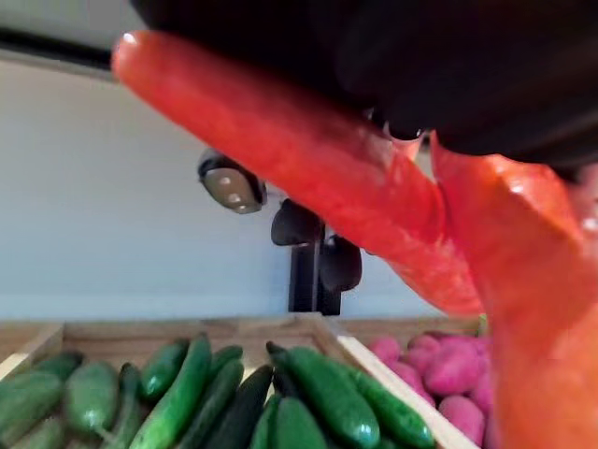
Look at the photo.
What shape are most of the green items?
Most of them are rounded and elongated.
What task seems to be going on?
Picking or sorting produce
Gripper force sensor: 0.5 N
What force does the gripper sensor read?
The gripper force sensor reads 0.5 N.
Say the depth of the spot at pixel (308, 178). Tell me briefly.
Around 0.072 m.
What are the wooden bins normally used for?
Holding or displaying produce
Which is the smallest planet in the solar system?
Mercury
